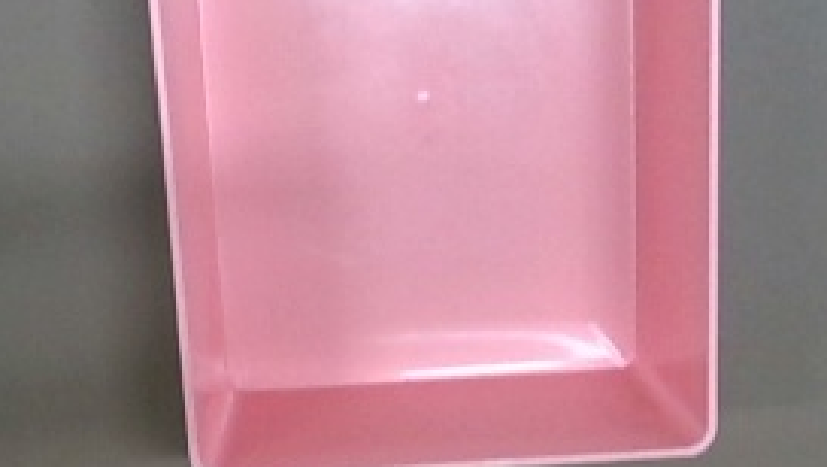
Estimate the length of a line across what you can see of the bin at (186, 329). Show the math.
True size ≈ 24.6 cm
Opposite edges: (162, 117), (715, 84)
Size in pixels = √((715 − 162)² + (117 − 84)²) = 554 px
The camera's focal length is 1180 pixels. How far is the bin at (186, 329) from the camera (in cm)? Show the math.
Depth = focal length × true size ÷ size in pixels = 1180 × 24.6 ÷ 554 = 52.4 cm
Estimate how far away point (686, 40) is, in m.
0.529
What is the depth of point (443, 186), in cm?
61.1
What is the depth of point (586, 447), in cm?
55.0
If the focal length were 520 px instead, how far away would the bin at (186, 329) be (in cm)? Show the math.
Depth = focal length × true size ÷ size in pixels = 520 × 24.6 ÷ 554 = 23.1 cm
